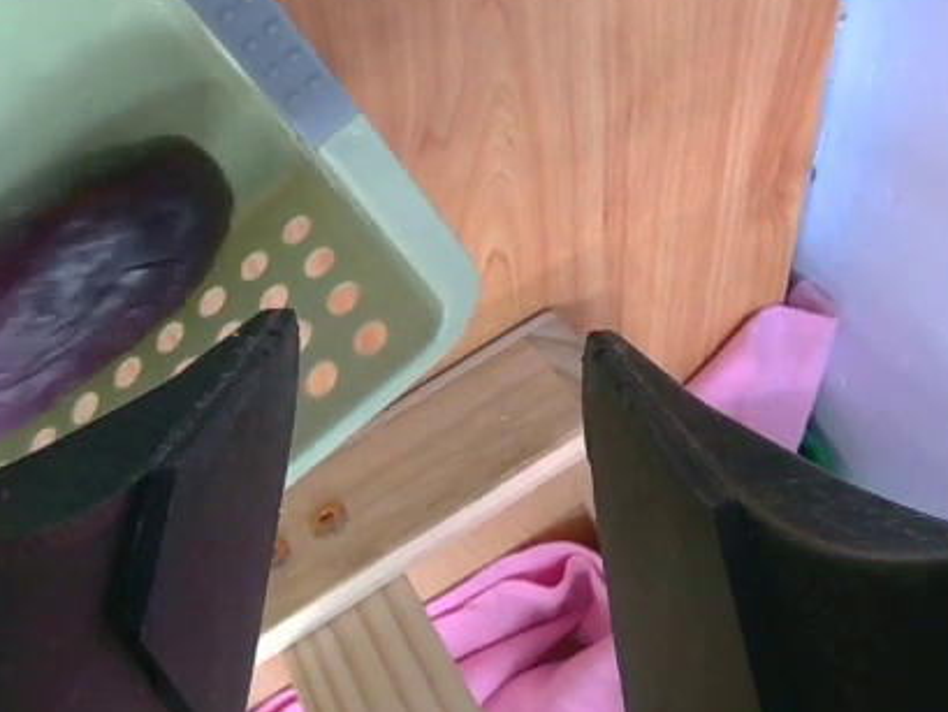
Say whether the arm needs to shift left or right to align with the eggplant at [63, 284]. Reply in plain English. For alignment with the eggplant at [63, 284], the direction of travel is left.
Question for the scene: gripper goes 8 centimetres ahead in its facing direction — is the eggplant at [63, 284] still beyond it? nope
